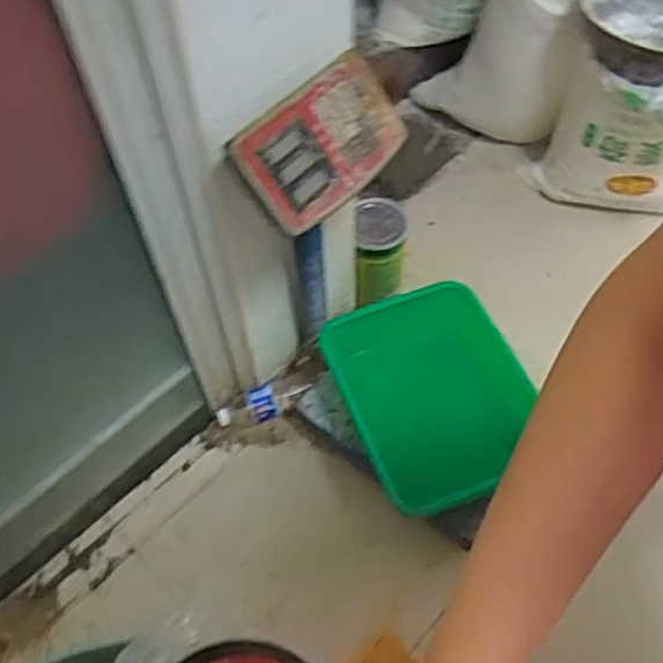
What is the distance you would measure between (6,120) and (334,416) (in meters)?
0.72

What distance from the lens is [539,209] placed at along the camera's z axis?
1.69m

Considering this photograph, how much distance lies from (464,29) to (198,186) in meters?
1.06

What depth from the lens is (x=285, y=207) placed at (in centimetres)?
89.3

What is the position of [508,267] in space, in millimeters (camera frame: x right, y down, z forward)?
(425, -156, 1643)

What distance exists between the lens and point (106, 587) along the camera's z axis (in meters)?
1.25

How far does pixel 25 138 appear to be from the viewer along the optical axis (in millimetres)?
839

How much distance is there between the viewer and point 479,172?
1.74 meters

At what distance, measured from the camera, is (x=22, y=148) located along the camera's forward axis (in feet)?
2.79

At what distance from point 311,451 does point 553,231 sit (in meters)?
0.79

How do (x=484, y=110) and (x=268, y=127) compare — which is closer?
(x=268, y=127)

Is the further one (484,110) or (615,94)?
(484,110)

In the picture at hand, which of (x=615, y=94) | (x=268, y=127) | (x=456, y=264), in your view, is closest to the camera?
(x=268, y=127)

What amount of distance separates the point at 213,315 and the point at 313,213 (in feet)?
1.17

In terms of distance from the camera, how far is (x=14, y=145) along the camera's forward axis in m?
0.84

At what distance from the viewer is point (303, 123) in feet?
2.90

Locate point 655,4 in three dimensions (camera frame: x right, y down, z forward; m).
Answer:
(0.687, -0.693, 1.432)

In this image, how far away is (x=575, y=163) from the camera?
155.5 centimetres

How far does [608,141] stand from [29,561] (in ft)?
4.55

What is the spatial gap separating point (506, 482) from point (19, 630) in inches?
43.50

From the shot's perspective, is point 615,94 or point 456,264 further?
point 456,264

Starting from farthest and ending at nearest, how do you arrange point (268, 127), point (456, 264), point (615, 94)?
point (456, 264) → point (615, 94) → point (268, 127)

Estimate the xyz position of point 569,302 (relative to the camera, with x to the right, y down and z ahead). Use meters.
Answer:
(0.547, -0.070, 1.580)
